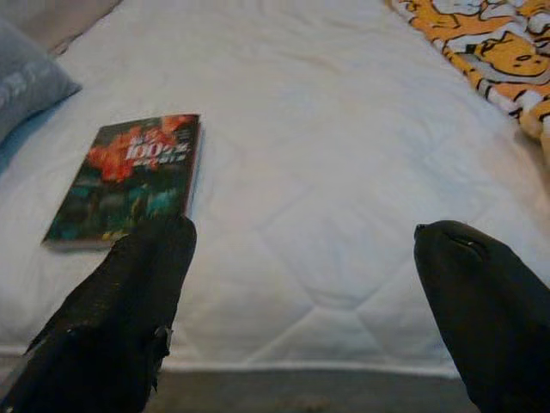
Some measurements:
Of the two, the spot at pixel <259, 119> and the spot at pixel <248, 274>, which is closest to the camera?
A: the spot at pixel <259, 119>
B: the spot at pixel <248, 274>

B

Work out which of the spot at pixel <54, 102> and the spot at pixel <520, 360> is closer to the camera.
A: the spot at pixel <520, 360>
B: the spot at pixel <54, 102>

A

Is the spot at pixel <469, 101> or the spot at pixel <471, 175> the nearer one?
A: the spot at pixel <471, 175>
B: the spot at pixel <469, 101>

A

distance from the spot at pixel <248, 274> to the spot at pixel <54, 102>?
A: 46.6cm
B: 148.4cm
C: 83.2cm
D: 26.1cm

A

